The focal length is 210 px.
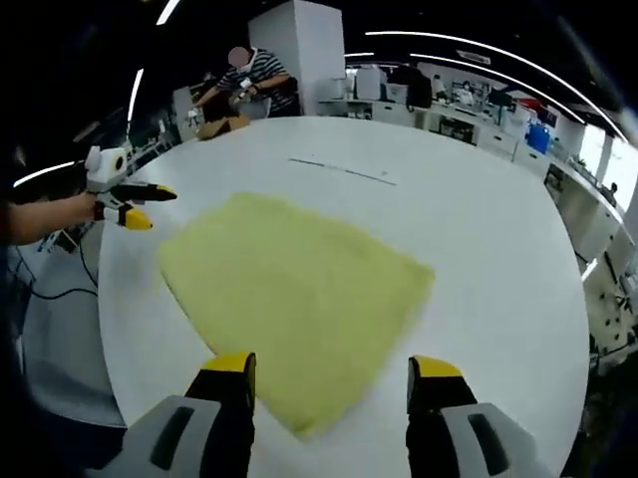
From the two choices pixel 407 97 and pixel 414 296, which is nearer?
pixel 414 296

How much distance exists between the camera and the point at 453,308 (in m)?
0.179

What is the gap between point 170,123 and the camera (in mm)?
3382

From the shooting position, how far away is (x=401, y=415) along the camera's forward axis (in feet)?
0.394

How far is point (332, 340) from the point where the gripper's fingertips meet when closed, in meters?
0.045

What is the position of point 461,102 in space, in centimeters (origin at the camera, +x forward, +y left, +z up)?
(296.2, -292.3, 342.4)

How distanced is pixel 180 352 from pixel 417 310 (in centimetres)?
24.5

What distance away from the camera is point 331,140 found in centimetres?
58.2

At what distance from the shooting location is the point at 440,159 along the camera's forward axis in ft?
1.514

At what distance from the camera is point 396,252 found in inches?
9.49

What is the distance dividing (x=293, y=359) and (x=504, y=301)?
0.761 feet

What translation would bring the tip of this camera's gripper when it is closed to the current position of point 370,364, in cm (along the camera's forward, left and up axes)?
(2.3, -2.3, -3.0)

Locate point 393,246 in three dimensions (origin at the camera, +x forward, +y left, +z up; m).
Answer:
(0.250, -0.081, 0.014)

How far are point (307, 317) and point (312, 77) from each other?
9.992ft

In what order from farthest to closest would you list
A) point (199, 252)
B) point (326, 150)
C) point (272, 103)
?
1. point (272, 103)
2. point (326, 150)
3. point (199, 252)

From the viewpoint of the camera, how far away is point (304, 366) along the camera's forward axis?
156mm

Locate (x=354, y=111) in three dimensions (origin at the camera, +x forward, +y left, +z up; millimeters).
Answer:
(2278, -352, 1940)

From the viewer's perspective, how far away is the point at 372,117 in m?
1.901

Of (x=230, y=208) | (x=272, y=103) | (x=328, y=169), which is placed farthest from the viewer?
(x=272, y=103)

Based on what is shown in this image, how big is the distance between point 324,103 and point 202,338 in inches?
116.25

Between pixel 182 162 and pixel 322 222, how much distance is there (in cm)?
83.9

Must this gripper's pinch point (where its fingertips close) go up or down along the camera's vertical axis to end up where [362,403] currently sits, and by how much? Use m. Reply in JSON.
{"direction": "down", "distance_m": 0.056}

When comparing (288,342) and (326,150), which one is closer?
(288,342)

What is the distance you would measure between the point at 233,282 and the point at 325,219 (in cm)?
15.1

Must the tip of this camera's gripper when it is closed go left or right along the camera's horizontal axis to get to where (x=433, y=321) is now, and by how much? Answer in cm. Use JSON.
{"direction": "right", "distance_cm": 8.6}

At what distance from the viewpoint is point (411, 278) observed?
0.210 meters

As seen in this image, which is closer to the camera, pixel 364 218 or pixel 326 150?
pixel 364 218
